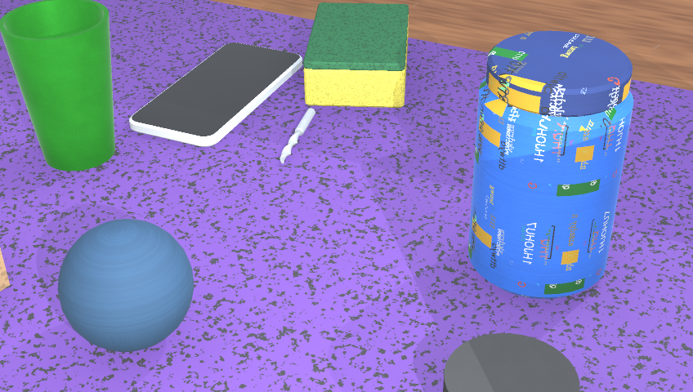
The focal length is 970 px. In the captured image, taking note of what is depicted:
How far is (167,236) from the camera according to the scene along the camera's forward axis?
0.483m

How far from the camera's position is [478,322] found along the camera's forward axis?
51.0 cm

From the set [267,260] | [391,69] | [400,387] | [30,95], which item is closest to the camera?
[400,387]

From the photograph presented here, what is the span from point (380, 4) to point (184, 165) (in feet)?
0.769

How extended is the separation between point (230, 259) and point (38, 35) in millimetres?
212

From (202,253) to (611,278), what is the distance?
9.22 inches

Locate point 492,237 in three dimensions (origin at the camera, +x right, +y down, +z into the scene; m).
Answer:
(0.077, 0.022, 0.513)

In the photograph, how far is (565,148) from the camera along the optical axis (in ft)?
1.530

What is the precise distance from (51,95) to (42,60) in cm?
2.6

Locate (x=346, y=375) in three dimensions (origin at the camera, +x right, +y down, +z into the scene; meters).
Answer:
(0.000, 0.089, 0.479)

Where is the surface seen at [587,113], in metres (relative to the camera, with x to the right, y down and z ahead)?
(0.115, -0.039, 0.461)

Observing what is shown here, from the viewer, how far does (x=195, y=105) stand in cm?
70.1

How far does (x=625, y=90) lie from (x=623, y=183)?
0.164m

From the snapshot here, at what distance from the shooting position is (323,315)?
517mm

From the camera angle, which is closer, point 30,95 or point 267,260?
point 267,260

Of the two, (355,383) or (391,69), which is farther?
(391,69)

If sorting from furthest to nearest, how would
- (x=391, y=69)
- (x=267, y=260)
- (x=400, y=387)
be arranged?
(x=391, y=69), (x=267, y=260), (x=400, y=387)

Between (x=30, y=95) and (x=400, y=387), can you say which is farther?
(x=30, y=95)

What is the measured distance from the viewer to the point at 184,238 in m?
0.577

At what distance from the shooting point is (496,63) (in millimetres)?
479

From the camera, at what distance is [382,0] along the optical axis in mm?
1076

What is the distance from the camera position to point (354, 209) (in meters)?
0.601

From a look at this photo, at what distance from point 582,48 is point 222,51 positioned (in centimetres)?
36.4
